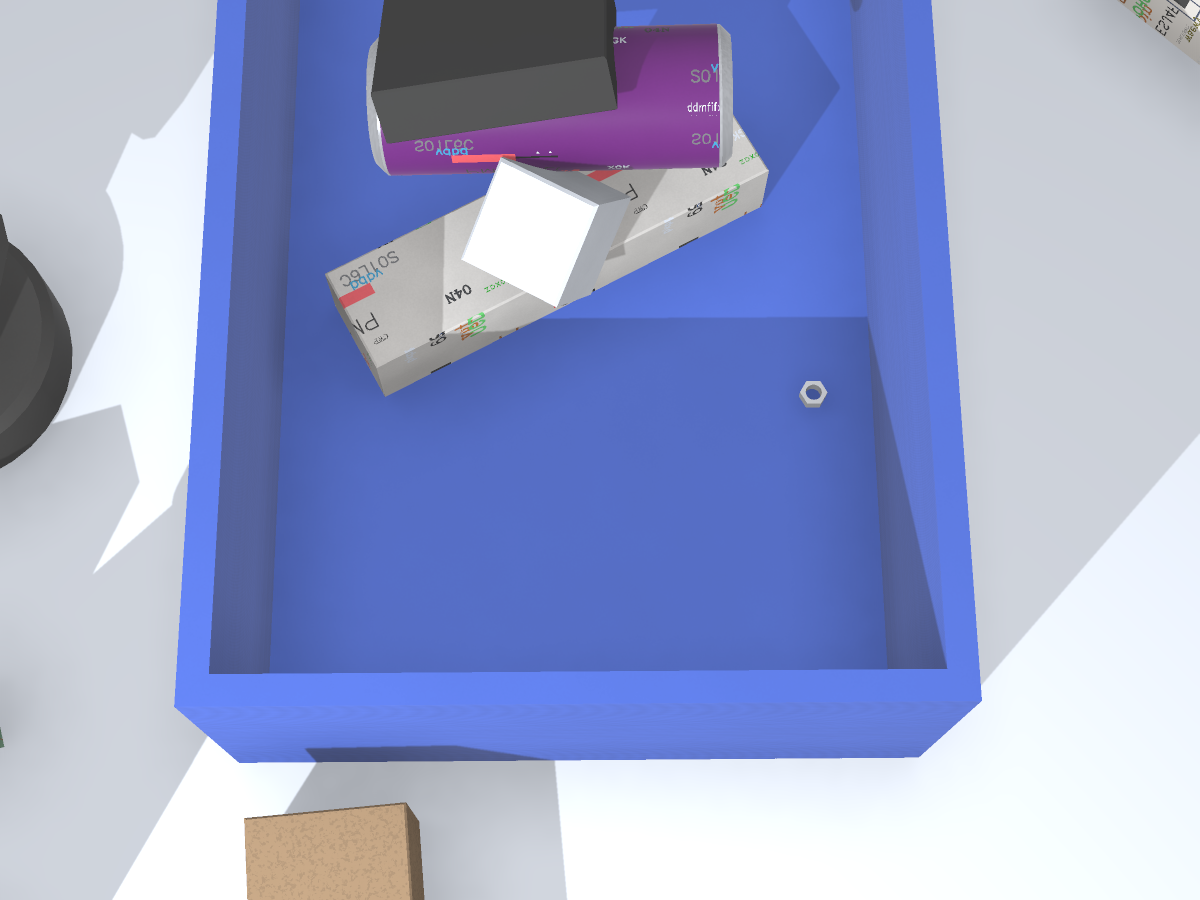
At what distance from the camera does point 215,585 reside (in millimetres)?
619

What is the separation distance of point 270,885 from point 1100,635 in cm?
33.1

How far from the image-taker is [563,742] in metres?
0.68

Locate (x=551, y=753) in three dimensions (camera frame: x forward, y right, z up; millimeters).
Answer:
(702, -18, -113)

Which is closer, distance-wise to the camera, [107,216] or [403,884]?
[403,884]

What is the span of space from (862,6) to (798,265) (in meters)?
0.11

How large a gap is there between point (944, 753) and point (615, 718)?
0.517 feet

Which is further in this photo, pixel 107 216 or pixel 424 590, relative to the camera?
pixel 107 216

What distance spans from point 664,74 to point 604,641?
0.22m

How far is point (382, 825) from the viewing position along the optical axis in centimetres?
65.4

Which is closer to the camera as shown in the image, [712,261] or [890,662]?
[890,662]

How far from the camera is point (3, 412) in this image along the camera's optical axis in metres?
0.72

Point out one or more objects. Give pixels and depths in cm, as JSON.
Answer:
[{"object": "block", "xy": [545, 230], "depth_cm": 69.2}, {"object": "box", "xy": [491, 64], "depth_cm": 66.4}]

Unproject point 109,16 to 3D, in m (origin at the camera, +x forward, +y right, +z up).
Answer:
(0.817, -0.213, 0.188)

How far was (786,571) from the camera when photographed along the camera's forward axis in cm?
74.0

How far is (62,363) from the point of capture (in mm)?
749

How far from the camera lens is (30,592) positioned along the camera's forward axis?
73.7cm

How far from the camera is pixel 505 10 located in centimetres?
68.6
